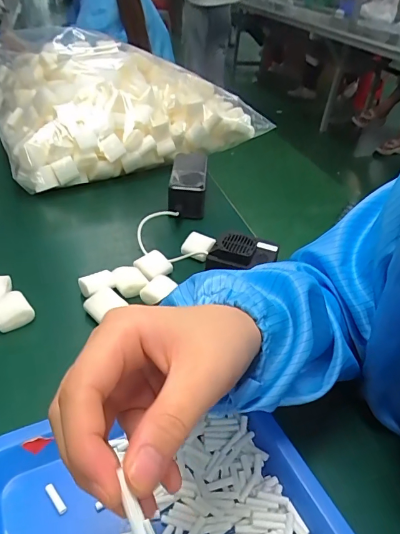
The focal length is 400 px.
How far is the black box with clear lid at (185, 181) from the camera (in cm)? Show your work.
Edges: (189, 153), (186, 218)
Actual span ≈ 10.2 cm
Span in the image = √((189 − 186)² + (218 − 153)²) = 65 px
Distance from the camera = focal length × actual span / span in the image = 400 × 10.2 / 65 = 62.8 cm
